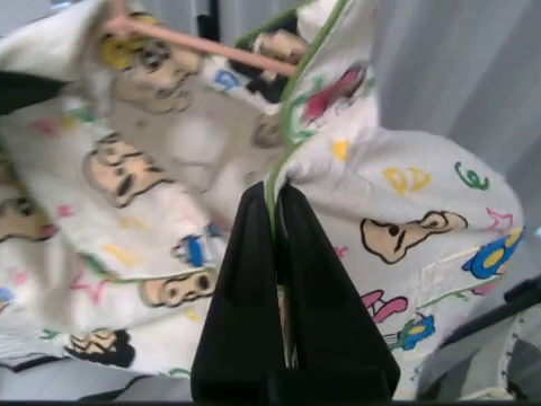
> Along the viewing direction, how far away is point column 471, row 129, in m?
1.183 m
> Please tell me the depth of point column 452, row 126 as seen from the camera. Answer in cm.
121.7 cm
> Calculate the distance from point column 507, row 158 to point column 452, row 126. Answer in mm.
184 mm
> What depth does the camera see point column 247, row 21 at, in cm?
135.2 cm
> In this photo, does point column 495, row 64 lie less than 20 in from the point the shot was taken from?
nope
